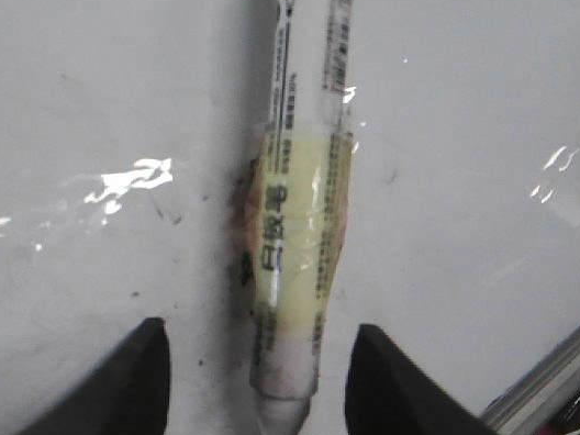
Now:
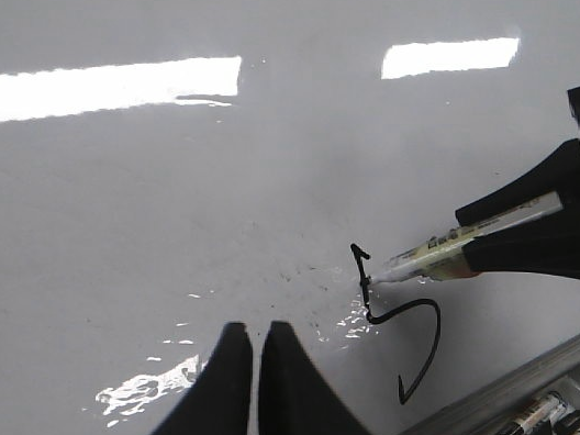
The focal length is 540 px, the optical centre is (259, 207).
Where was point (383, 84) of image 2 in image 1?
out of view
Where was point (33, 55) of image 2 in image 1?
out of view
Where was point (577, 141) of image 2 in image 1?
out of view
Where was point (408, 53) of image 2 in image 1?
out of view
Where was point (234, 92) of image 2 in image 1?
out of view
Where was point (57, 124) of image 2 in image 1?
out of view
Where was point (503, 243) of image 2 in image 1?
moved
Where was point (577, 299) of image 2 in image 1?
out of view
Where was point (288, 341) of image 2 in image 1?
on the gripper
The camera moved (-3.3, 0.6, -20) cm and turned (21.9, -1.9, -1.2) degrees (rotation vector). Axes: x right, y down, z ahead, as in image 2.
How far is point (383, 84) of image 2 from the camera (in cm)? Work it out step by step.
Same point in image 1: out of view, so can't triangulate
Estimated depth ≈ 39.6 cm
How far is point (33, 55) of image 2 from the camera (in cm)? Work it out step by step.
Same point in image 1: out of view, so can't triangulate
Estimated depth ≈ 27.6 cm
